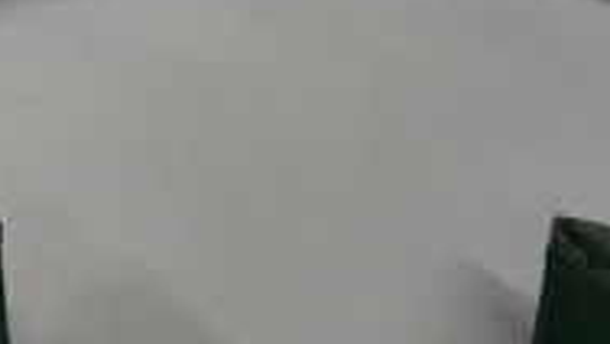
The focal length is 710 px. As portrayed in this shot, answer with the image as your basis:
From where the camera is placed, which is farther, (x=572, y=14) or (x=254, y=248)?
(x=572, y=14)

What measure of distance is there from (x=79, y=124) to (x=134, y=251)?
0.029m

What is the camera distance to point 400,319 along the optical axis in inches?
4.39

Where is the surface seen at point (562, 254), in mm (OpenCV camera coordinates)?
(30, 10, 88)

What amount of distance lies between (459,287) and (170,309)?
0.046 m

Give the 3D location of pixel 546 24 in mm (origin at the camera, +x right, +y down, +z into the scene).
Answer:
(45, -28, 144)

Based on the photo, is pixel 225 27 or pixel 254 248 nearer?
pixel 254 248

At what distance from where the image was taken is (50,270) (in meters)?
0.112

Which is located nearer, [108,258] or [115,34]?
[108,258]

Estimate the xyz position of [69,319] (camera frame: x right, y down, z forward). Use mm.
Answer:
(-38, 24, 108)

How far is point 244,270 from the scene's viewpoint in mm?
114

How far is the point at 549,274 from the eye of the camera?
9.0 cm

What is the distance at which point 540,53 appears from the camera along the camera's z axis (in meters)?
0.140

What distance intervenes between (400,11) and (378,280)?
0.189ft

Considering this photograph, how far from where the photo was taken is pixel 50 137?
125mm

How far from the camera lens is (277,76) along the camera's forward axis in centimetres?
13.5

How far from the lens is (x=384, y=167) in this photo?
12.6cm

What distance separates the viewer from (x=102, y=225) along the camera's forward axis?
11.7 centimetres

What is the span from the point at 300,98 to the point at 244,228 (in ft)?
0.093

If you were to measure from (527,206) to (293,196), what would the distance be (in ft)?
0.127
